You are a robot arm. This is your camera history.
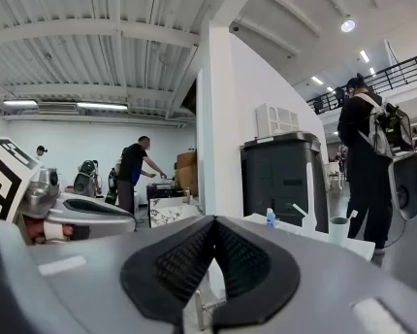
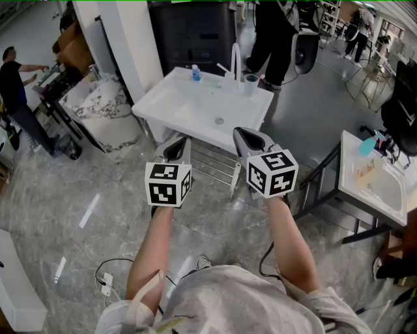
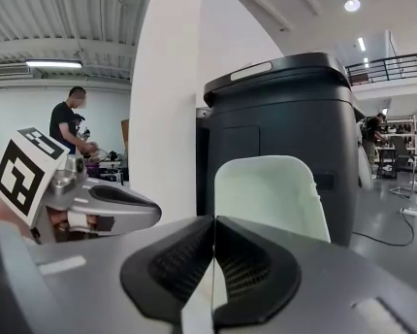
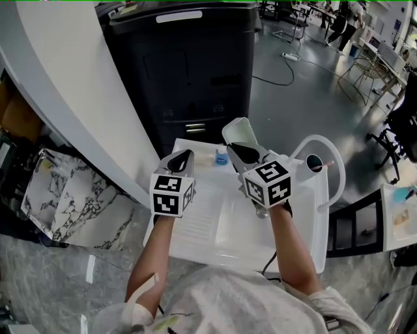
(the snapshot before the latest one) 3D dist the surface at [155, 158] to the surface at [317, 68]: 54 centimeters
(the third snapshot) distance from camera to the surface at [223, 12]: 139 centimeters
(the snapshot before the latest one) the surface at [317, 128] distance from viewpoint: 31 centimeters
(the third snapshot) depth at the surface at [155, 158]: 49 centimeters
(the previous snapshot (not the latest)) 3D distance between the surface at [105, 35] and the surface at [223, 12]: 195 centimeters
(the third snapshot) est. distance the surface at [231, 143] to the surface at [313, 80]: 32 centimeters
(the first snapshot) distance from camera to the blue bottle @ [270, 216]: 74 centimeters
